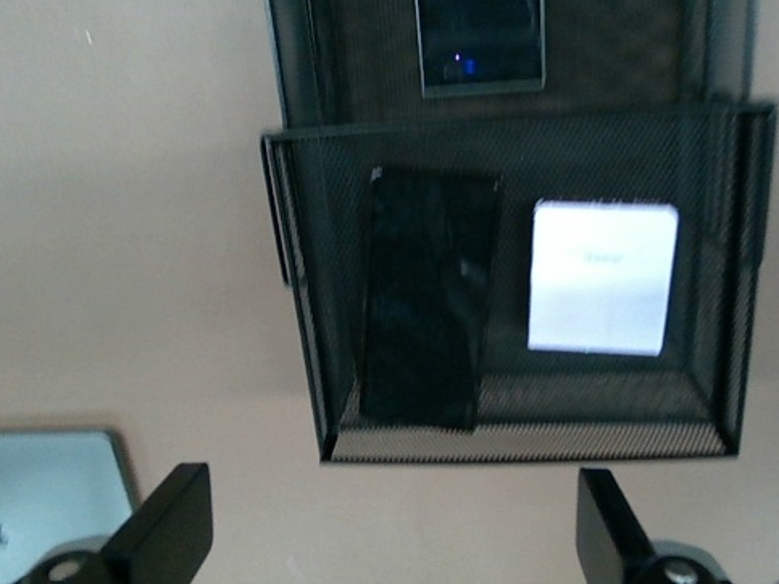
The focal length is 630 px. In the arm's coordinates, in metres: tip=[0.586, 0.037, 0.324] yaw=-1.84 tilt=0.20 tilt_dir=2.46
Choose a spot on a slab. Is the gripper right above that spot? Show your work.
Slab: pixel (426, 296)
Going straight down, the gripper lands at: (446, 260)
Offset right in the picture ≈ -0.012 m
Offset up in the picture ≈ -0.022 m
Picture right, in the arm's axes = (cos(yaw), sin(yaw)) = (cos(-1.84), sin(-1.84)) = (-0.266, -0.964)
Picture up, in the arm's axes = (-sin(yaw), cos(yaw)) = (0.964, -0.266)
Move = offset right × picture right + offset up × picture up = -0.012 × (-0.266, -0.964) + (-0.022) × (0.964, -0.266) = (-0.018, 0.017) m
Target = tip + move = (0.586, 0.037) + (-0.018, 0.017) = (0.568, 0.054) m
Distance to move = √((-0.018)² + 0.017²) = 0.025 m
Lined up (within 0.02 m)? 0.025 ≥ 0.02, so no
